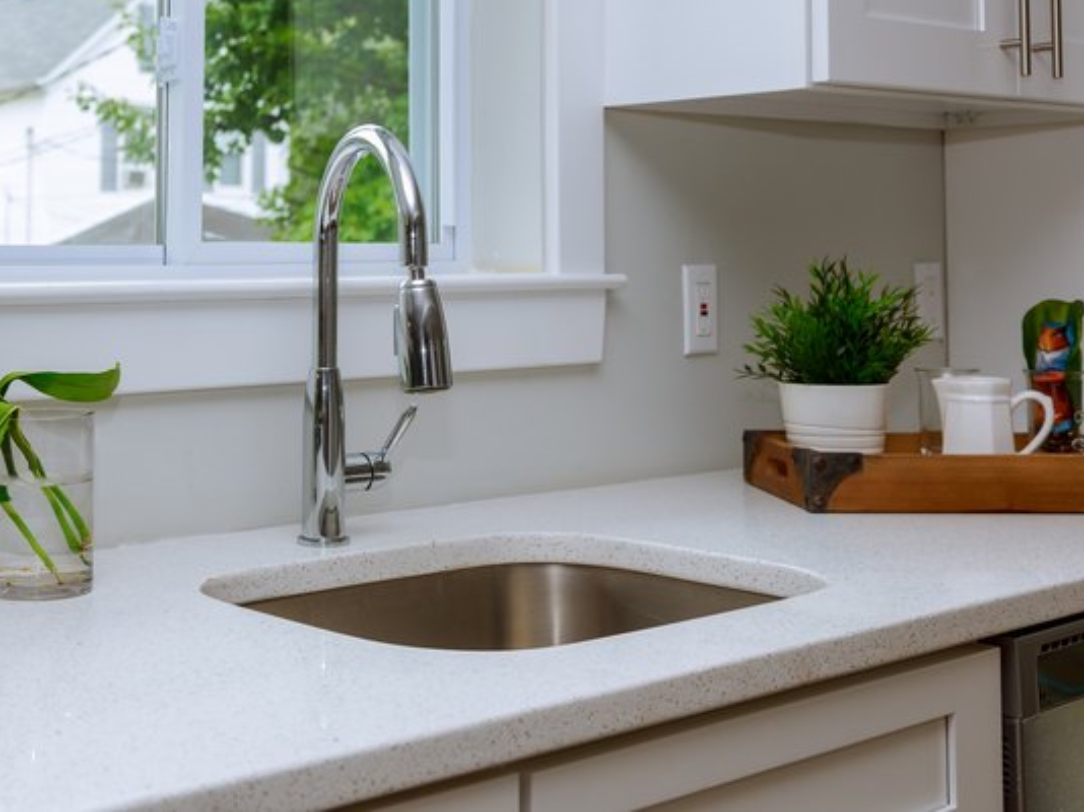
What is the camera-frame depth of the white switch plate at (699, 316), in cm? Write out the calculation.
Opposite edges: (699, 264), (700, 355)
Physical size across the line of sight ~ 12.2 cm
Size in pixels = sqrt((700 - 699)**2 + (355 - 264)**2) = 91 px
Focal length ~ 1500 px
Depth = focal length * physical size / size in pixels = 1500 * 12.2 / 91 = 201.1 cm
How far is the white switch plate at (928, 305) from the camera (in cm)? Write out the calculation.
Opposite edges: (931, 261), (934, 339)
Physical size across the line of sight ~ 12.1 cm
Size in pixels = sqrt((934 - 931)**2 + (339 - 261)**2) = 78 px
Depth = focal length * physical size / size in pixels = 1500 * 12.1 / 78 = 232.7 cm
